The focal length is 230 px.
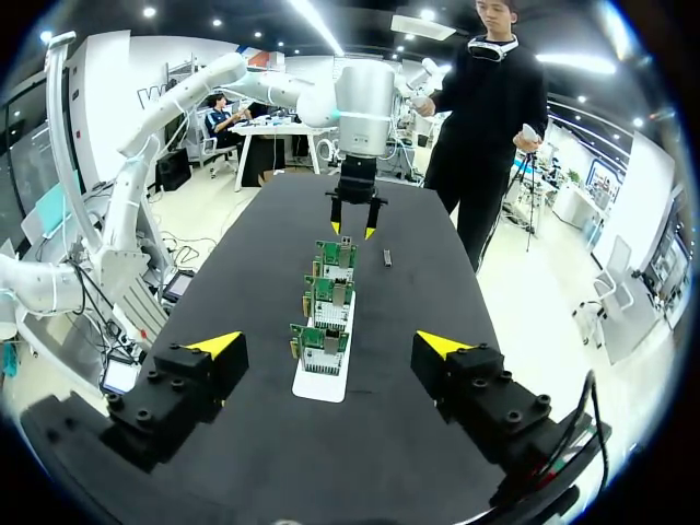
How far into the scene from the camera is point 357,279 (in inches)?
19.50

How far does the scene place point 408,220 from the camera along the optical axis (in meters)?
0.68

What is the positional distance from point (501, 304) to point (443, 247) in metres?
1.33

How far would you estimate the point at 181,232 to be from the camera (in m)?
1.87

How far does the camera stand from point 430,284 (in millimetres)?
486

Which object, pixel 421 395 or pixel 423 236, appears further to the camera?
pixel 423 236

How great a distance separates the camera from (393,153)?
2452 millimetres

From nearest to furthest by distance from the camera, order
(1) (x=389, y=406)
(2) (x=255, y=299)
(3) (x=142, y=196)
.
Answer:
1. (1) (x=389, y=406)
2. (2) (x=255, y=299)
3. (3) (x=142, y=196)

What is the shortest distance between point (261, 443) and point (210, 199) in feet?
8.77

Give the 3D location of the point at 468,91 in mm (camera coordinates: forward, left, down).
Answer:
(627, -518, -646)

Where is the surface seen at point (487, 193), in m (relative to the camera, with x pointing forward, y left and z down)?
(0.806, -0.636, -0.264)

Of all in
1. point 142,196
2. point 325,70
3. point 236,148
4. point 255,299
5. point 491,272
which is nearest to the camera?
point 255,299

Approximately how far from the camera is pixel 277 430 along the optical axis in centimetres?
25.6

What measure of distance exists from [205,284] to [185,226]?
195.7 centimetres

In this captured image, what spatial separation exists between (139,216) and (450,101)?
73.54 inches

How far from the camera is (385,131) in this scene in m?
0.38

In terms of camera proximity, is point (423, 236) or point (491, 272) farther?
point (491, 272)

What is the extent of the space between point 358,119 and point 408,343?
40.7 cm

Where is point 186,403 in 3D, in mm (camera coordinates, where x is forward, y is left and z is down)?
(49, 46, 46)

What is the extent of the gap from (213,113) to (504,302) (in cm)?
390.8

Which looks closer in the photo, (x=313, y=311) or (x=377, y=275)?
(x=313, y=311)

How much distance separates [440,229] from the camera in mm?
655

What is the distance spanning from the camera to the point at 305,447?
0.24 metres
